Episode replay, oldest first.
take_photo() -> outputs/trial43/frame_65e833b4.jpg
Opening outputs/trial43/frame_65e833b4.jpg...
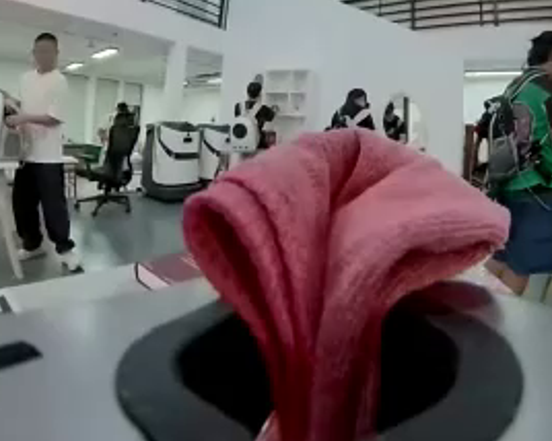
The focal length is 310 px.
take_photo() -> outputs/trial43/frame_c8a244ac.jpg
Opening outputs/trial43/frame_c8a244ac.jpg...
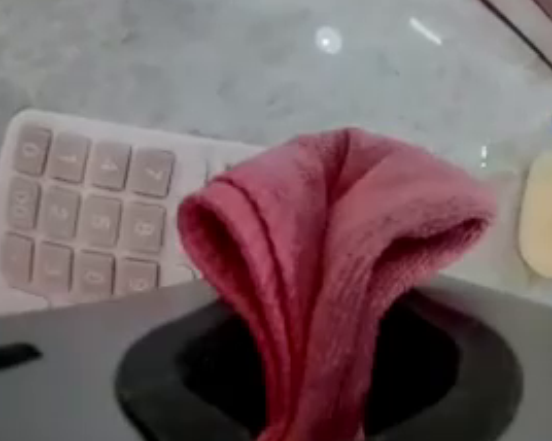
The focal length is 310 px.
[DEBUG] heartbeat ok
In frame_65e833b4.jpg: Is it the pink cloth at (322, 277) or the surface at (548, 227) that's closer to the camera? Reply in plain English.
The pink cloth at (322, 277).
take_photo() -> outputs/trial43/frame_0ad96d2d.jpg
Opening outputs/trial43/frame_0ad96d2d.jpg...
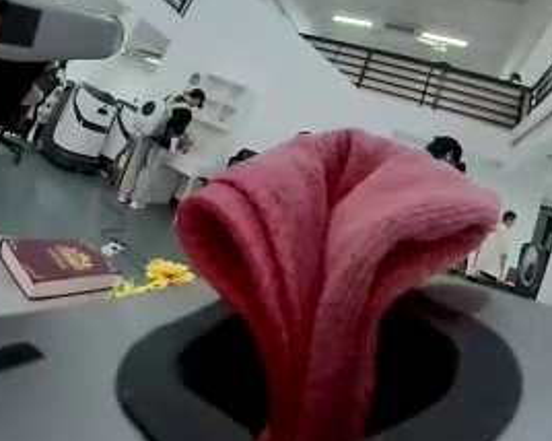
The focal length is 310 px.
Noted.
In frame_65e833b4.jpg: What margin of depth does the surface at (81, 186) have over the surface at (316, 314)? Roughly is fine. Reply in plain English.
My estimate is 3.4 m.
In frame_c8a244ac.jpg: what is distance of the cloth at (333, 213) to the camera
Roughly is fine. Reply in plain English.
That's 0.1 m.
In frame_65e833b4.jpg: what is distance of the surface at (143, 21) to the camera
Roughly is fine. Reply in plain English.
Approximately 3.2 m.
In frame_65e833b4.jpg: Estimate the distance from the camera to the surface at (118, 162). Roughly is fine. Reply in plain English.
Depth: 3.0 m.
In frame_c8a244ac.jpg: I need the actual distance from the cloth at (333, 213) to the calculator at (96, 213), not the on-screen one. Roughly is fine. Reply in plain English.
About 0.1 m apart.
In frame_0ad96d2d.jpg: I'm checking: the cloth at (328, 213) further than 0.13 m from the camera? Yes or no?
no
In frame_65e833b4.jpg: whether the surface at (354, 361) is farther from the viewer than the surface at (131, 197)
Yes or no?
no
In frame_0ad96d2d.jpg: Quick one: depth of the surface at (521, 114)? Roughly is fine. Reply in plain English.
I'd estimate 3.6 m.
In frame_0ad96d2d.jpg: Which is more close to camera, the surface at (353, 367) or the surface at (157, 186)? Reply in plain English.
The surface at (353, 367), it seems.
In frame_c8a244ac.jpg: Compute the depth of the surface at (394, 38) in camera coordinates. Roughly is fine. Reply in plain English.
Depth: 0.2 m.
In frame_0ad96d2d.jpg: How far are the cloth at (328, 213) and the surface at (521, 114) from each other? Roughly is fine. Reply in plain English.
Somewhere around 5.3 m.
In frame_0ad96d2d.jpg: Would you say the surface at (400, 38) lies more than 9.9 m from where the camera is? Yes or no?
no
